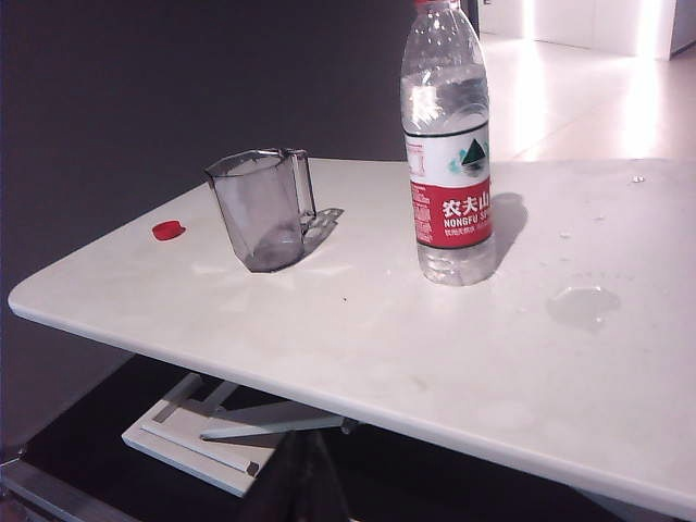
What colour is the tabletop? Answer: The tabletop is white.
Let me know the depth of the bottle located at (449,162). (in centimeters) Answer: 35.3
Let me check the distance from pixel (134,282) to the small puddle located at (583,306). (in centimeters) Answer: 42.2
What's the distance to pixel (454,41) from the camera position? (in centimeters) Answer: 32.6
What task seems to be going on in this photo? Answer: Unclear, possibly handling drink containers
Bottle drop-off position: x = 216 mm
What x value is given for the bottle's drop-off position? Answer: 216 mm
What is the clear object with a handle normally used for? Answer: Holding or pouring liquids
